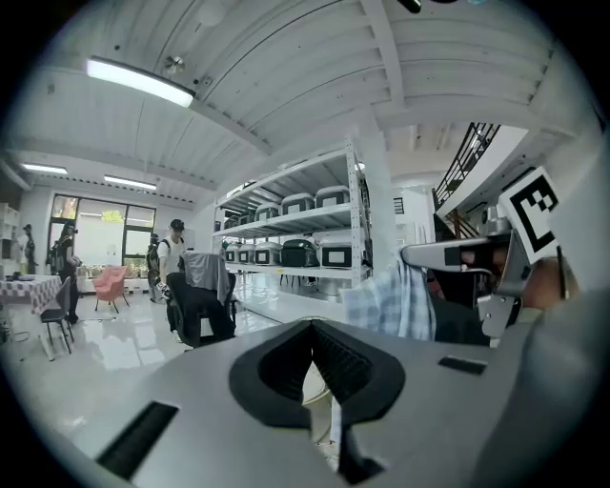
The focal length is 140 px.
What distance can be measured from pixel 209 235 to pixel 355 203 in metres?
4.533

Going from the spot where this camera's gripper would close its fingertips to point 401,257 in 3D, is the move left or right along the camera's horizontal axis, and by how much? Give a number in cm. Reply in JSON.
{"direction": "right", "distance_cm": 12.1}

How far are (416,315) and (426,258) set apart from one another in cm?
7.5

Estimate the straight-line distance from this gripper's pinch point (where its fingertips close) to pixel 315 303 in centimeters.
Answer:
140.7

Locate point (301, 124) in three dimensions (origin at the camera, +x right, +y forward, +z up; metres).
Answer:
(-0.067, 1.582, 1.642)

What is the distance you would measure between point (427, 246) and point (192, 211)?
17.714ft

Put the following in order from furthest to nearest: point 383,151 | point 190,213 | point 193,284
point 190,213 → point 383,151 → point 193,284

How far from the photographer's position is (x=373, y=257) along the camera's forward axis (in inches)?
45.27

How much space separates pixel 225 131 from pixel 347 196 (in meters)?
1.722

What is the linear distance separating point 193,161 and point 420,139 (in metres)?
7.374

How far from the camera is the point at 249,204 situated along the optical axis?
1.848 meters

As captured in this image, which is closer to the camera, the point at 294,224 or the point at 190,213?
the point at 294,224

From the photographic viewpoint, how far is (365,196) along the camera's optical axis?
4.282 feet

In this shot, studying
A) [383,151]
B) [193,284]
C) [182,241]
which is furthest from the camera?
[182,241]

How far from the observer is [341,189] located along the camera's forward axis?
1002mm

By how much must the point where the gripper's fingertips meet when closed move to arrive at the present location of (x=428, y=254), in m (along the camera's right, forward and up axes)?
(0.133, 0.028, 0.046)

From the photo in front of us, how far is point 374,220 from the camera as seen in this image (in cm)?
115.8

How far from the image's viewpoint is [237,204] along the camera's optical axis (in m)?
1.827

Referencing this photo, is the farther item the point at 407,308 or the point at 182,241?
the point at 182,241

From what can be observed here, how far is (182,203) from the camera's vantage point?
11.634ft

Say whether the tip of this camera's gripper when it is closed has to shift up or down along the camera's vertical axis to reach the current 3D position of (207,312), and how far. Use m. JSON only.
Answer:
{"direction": "down", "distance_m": 0.435}

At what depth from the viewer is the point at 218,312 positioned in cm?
97.7

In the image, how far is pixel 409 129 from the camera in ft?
12.175

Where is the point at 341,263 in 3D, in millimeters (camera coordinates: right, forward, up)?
(242, 978, -113)

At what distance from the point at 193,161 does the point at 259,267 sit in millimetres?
2609

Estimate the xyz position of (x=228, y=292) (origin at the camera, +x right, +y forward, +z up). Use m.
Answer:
(-0.576, 0.962, -0.331)

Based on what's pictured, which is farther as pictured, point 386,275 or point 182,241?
point 182,241
